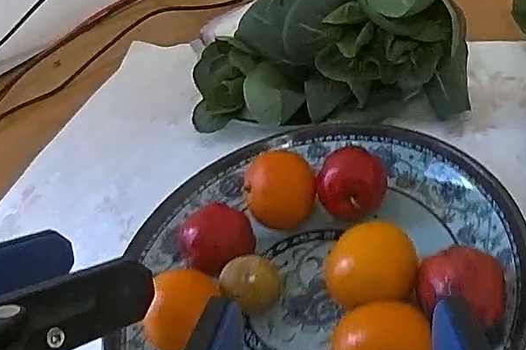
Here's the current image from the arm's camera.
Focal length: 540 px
Suppose the red apple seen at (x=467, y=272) gets nudged to the right in the picture; would it end up more centred?
no
For a person standing where the camera is and facing the same way, which hand, right or left, is farther from the red apple?
left
If a sideways scanning beam hits the red fruit seen at (x=351, y=182) after the tan round fruit seen at (x=249, y=280), is it travelling toward the right or left?
right
If the arm must stay on the far side of the red fruit seen at (x=351, y=182) from the tan round fruit seen at (x=249, y=280), which side of the red fruit seen at (x=351, y=182) should it be on, left or right?
right
If this photo were rotated 180 degrees, which would then sit nearer the top edge, the red fruit seen at (x=351, y=182) or the tan round fruit seen at (x=249, y=280)?
the tan round fruit
